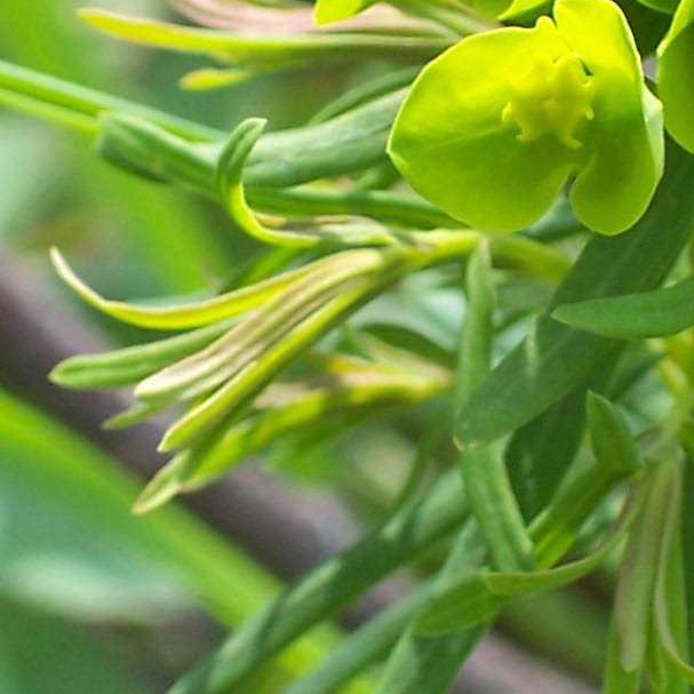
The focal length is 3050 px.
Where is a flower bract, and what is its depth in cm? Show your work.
Location: (535, 124)
Endpoints: (391, 152), (653, 100)
Size in the image = √((653 - 391)² + (152 - 100)²) = 267 px
True size ≈ 1.1 cm
Distance = focal length · true size / size in the image = 3050 · 1.1 / 267 = 12.6 cm
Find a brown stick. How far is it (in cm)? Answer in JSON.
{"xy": [52, 334], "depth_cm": 23.4}
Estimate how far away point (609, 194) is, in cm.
12.8
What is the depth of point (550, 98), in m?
0.127
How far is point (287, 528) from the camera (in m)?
0.226
